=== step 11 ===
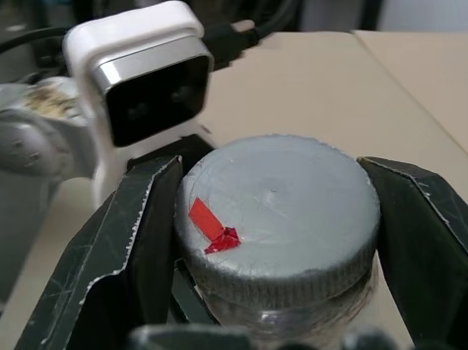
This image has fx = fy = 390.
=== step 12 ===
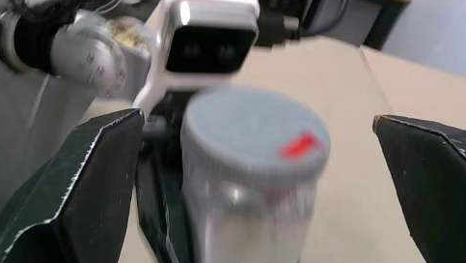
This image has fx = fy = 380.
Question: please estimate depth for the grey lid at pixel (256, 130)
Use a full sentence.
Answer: The grey lid at pixel (256, 130) sits 11.6 centimeters from the camera.

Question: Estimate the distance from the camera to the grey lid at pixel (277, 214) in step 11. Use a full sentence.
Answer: The camera sees the grey lid at pixel (277, 214) in step 11 at a depth of 8.5 centimeters.

